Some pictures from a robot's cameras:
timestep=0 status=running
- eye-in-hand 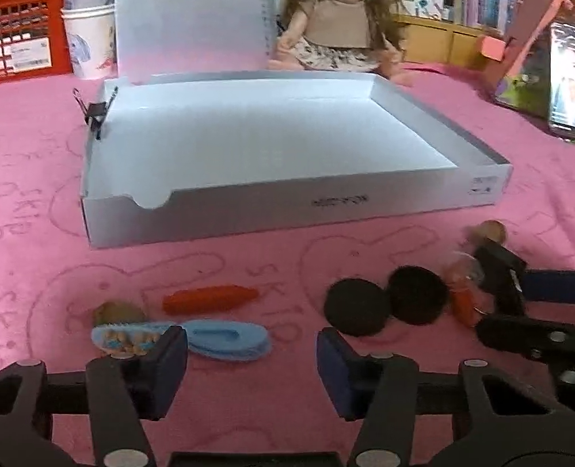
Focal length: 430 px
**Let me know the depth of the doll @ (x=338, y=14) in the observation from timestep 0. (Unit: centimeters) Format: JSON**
{"value_cm": 55.8}

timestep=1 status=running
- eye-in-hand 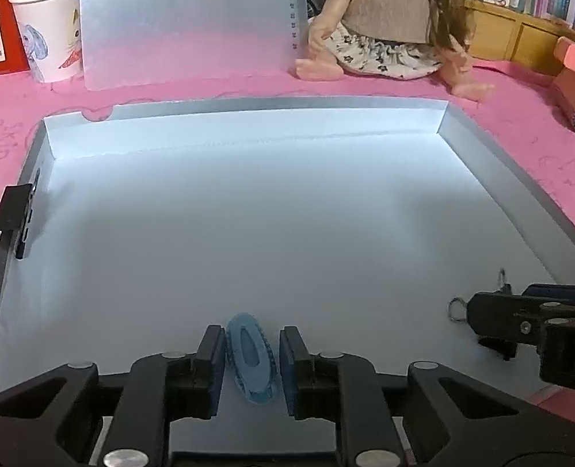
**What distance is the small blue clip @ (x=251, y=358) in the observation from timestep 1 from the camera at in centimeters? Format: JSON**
{"value_cm": 16.3}

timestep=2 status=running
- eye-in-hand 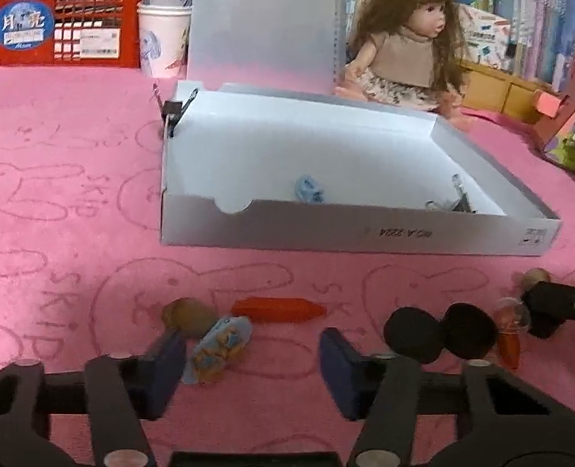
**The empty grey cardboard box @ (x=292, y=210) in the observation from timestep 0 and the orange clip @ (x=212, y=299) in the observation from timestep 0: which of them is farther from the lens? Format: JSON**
{"value": "empty grey cardboard box"}

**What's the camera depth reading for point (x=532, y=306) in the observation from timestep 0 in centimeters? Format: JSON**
{"value_cm": 22.9}

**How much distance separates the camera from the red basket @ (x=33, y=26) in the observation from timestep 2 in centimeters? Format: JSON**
{"value_cm": 50.0}

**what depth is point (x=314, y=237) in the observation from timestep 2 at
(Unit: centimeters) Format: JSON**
{"value_cm": 25.4}

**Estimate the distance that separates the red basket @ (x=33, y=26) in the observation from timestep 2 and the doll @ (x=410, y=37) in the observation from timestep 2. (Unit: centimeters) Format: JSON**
{"value_cm": 55.6}

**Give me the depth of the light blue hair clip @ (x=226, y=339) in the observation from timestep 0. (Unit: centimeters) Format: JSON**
{"value_cm": 17.9}

